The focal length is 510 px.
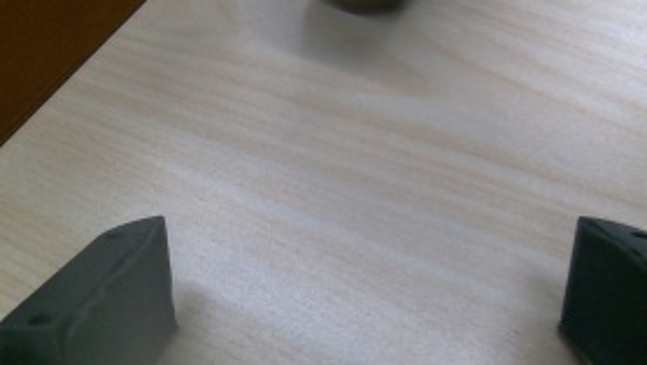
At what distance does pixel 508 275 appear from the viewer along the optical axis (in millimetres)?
107

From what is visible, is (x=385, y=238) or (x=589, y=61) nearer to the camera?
(x=385, y=238)

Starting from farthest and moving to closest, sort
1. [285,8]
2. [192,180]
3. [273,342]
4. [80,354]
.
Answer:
1. [285,8]
2. [192,180]
3. [273,342]
4. [80,354]

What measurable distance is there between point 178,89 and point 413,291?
80 mm

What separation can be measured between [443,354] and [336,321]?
0.02 meters

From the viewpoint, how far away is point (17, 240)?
11.1 centimetres

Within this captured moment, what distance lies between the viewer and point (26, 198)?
0.384 feet

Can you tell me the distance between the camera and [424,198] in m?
0.12

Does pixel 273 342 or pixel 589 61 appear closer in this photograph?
pixel 273 342

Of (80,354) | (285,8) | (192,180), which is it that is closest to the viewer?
(80,354)

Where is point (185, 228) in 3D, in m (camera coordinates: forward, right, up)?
(0.113, -0.031, -0.011)

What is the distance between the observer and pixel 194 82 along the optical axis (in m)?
0.14

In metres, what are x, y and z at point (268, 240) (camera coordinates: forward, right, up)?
(0.111, -0.012, -0.013)

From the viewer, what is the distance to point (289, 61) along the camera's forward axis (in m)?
0.14

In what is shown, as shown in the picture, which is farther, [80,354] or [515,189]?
[515,189]

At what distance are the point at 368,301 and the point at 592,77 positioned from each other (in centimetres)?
8.7

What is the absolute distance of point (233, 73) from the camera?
137mm

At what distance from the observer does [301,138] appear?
0.13 meters

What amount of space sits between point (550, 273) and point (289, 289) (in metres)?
0.06

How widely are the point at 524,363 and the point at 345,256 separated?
4.2cm

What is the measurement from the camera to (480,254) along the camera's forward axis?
0.359ft

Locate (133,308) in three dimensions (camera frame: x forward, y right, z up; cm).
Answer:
(7.4, -2.8, -1.9)

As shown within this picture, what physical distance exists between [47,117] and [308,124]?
66 mm
